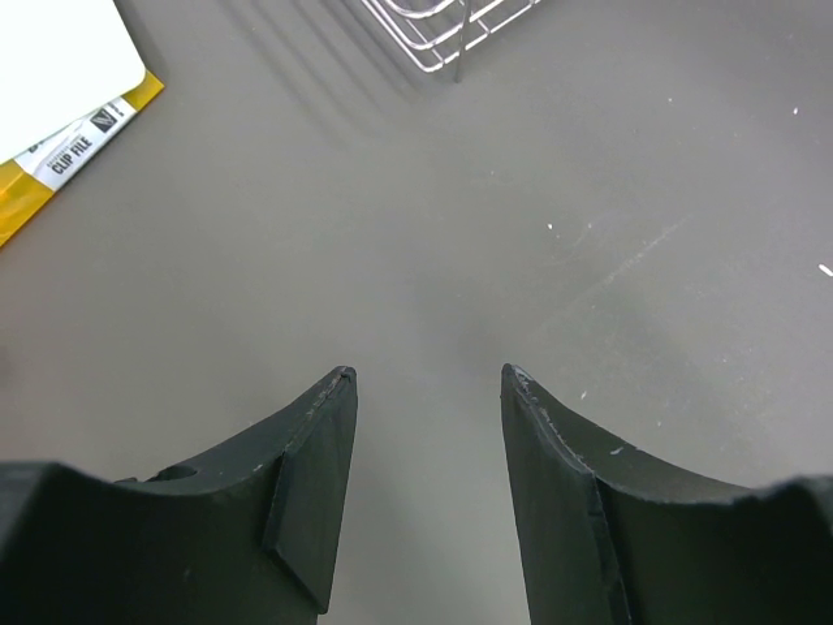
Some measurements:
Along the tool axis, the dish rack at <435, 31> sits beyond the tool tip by 10 inches.
